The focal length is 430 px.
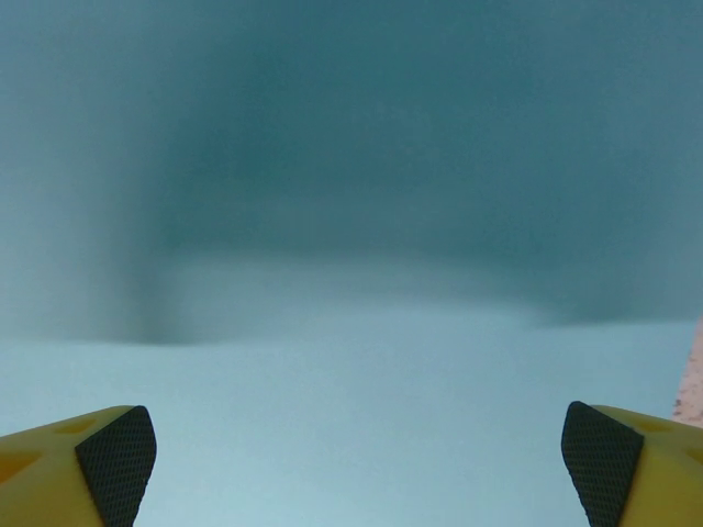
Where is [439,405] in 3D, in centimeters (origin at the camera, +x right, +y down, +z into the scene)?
(2.5, 3.9, 12.3)

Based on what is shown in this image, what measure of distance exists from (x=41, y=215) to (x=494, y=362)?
0.123 m

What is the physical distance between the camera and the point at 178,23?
92 millimetres

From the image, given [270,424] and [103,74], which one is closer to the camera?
[103,74]

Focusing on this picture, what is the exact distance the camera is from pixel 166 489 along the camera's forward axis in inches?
5.09

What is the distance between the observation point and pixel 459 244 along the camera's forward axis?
0.108 m

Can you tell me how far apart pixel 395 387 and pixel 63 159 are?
10.1 cm

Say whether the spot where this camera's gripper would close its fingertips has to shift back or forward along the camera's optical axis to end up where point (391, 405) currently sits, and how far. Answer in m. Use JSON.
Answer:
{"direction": "forward", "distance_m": 0.029}

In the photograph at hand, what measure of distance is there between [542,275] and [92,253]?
11.5 centimetres

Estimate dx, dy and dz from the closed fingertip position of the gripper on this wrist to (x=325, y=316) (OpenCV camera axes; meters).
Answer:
(-0.009, -0.022, 0.021)

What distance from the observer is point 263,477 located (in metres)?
0.129

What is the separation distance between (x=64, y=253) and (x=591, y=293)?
13.6 cm

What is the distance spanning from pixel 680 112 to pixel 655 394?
0.255 ft

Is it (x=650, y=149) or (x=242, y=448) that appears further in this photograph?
(x=242, y=448)

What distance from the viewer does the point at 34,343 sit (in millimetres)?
114

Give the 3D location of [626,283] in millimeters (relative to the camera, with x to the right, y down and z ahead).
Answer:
(72, 4, 113)

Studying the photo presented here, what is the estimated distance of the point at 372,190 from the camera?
4.09 inches

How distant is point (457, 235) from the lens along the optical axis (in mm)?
108

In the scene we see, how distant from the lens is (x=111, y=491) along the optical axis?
0.257 ft

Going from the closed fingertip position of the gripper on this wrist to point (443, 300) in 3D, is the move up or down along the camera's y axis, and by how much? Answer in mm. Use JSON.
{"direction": "up", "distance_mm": 26}

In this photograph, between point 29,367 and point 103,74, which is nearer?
point 103,74

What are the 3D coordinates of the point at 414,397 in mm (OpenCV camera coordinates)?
(17, 37, 122)

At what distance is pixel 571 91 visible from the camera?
9.8 centimetres

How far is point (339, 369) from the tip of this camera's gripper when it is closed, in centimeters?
2.7

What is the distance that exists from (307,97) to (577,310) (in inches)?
3.48
